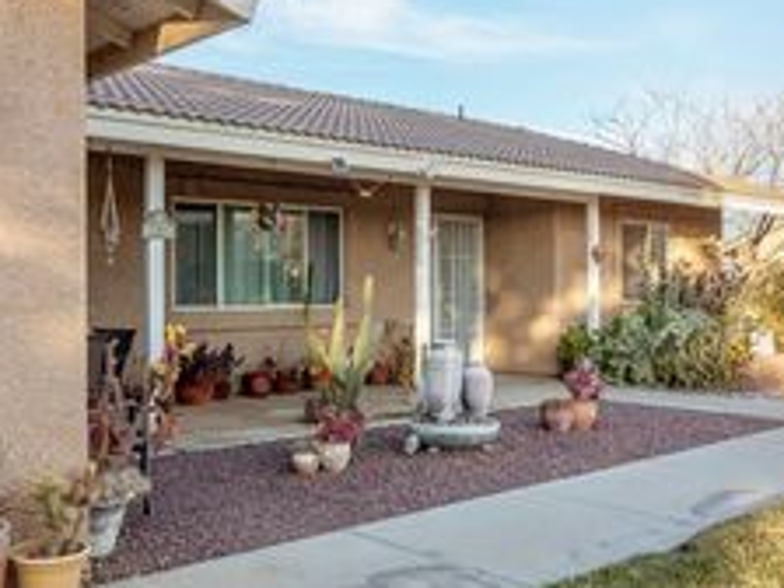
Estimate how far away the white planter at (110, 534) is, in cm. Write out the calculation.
Edge pixels: (110, 503), (103, 560)
Real span ≈ 33.8 cm
Span in the image = √((110 − 103)² + (560 − 503)²) = 57 px
Focal length ≈ 950 px
Depth = focal length × real span ÷ span in the image = 950 × 33.8 ÷ 57 = 563.3 cm
